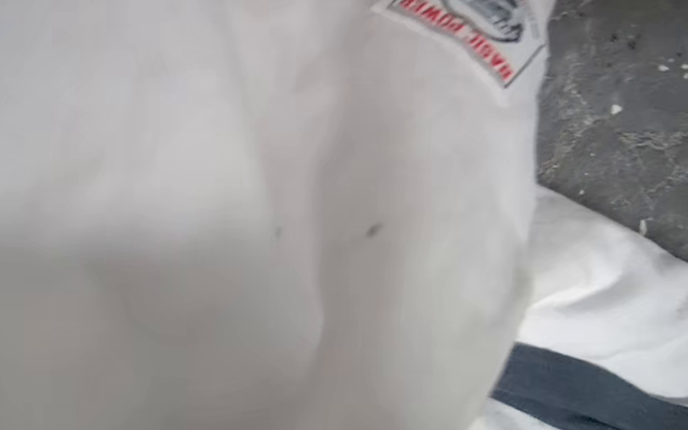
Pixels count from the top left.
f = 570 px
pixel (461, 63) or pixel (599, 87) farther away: pixel (599, 87)
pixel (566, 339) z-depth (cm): 23
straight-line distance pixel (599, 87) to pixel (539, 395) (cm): 11
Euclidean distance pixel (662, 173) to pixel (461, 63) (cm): 11
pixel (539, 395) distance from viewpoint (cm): 22
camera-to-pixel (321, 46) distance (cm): 19
